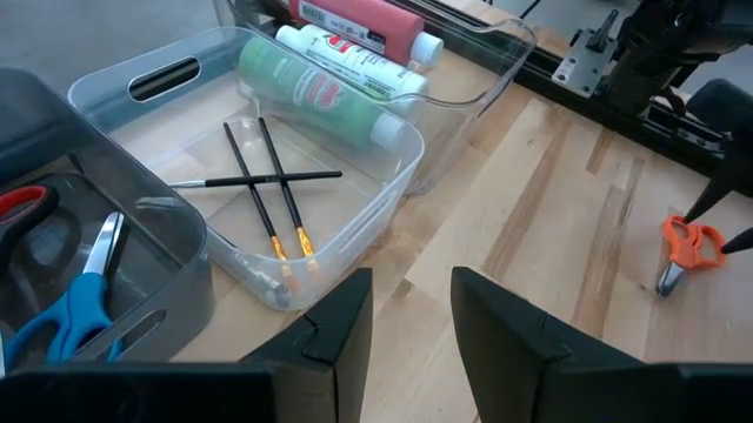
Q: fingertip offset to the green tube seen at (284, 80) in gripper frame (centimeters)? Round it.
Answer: 9 to the left; 5 up; 24 forward
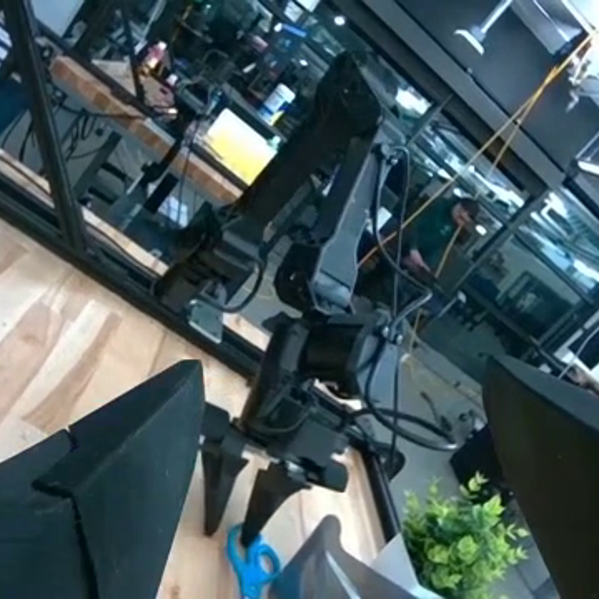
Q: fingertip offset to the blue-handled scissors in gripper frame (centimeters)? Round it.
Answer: 5 to the left; 34 down; 27 forward
